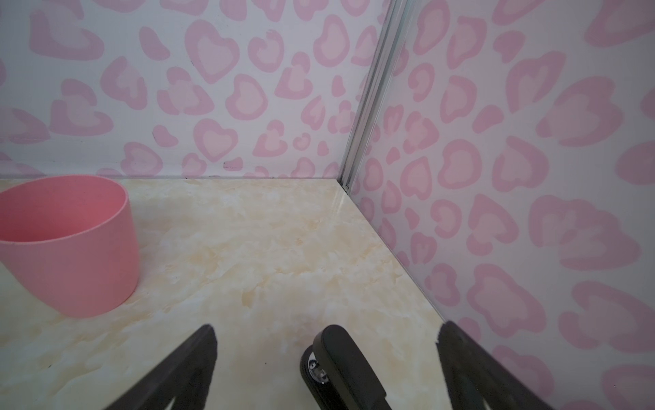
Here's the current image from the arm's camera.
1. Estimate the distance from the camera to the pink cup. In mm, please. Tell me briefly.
Somewhere near 159 millimetres.
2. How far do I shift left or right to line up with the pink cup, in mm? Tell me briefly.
About 177 millimetres left, I think.
